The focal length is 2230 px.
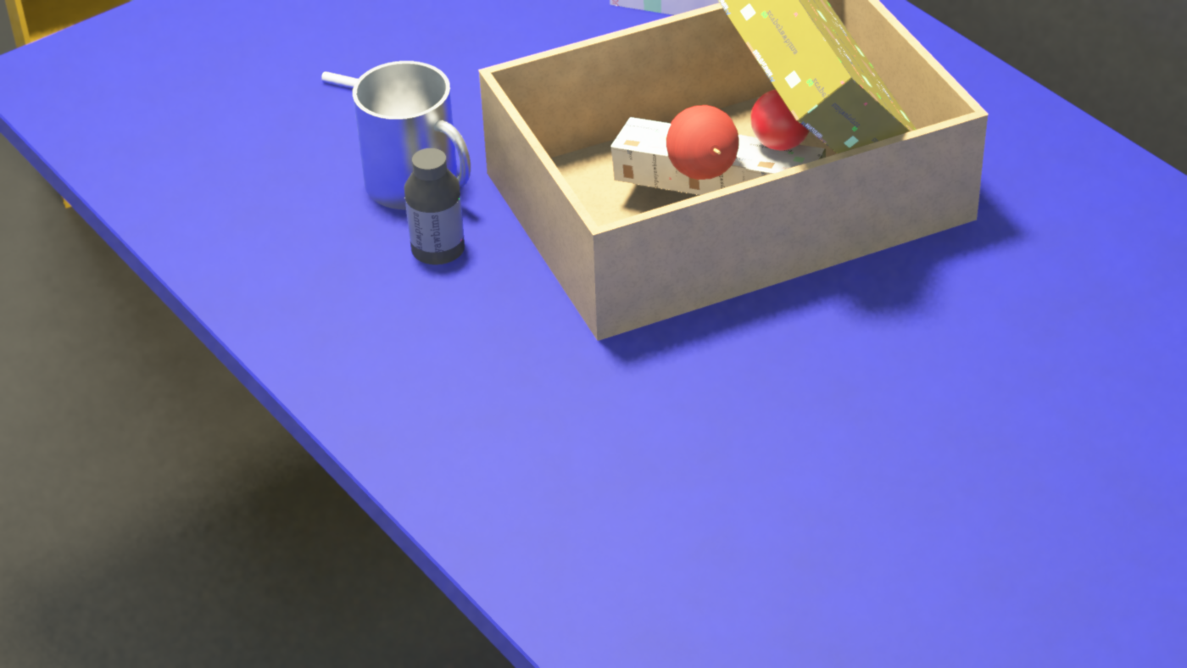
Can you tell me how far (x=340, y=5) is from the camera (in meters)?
2.332

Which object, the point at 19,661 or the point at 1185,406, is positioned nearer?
the point at 1185,406

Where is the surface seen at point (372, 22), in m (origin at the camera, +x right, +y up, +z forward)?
(-0.229, 0.322, 2.307)

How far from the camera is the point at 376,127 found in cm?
202.1

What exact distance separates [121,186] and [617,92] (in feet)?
1.572

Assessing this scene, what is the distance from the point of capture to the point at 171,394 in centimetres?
302.1

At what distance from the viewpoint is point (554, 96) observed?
6.824ft

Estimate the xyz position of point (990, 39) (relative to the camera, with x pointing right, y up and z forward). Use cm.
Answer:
(43.2, 32.1, 242.7)

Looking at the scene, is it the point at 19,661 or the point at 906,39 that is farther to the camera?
the point at 19,661

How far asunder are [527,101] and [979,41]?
0.621 meters

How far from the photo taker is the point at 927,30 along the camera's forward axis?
226.6 centimetres

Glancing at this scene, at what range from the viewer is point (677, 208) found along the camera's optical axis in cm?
187.9

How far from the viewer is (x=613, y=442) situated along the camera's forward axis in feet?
6.053

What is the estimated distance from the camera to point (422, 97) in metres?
2.094

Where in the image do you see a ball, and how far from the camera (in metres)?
(776,123), 1.965 metres

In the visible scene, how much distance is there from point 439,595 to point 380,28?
0.776 meters

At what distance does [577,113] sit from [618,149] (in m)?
0.095

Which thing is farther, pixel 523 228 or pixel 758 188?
pixel 523 228
